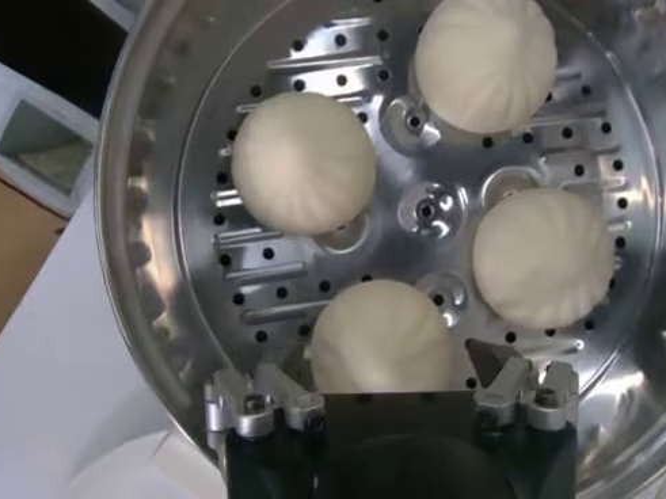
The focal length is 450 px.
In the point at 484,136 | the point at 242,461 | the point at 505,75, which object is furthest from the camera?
the point at 484,136

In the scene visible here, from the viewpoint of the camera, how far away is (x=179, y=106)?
237 millimetres

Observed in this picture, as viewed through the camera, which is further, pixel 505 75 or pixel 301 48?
pixel 301 48

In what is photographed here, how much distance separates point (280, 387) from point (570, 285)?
0.147m

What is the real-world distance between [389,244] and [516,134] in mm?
98

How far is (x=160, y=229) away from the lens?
0.236 metres

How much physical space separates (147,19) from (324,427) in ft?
0.571

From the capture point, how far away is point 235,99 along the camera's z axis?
25.9 cm

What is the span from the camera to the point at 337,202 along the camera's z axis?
22.7 centimetres

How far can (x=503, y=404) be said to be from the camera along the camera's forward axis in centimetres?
14.6

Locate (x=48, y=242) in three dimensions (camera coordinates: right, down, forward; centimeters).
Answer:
(-70.5, -1.8, 117.6)

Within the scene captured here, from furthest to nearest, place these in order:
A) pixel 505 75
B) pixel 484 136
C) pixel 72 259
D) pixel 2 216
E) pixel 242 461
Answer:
pixel 2 216 → pixel 72 259 → pixel 484 136 → pixel 505 75 → pixel 242 461

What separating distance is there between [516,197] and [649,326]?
0.103m

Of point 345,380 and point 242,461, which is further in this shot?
point 345,380

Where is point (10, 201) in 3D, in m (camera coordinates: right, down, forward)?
(-0.797, -0.119, 1.184)

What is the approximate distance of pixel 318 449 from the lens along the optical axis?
0.456 feet

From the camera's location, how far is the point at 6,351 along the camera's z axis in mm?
417

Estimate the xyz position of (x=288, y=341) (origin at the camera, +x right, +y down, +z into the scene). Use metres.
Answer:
(-0.025, 0.053, 0.259)

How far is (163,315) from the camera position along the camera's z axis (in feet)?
0.711

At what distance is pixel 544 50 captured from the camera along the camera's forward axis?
0.220 metres

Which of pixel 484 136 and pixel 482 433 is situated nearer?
pixel 482 433

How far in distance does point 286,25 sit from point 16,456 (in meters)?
0.429

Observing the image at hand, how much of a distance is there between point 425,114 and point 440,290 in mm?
103
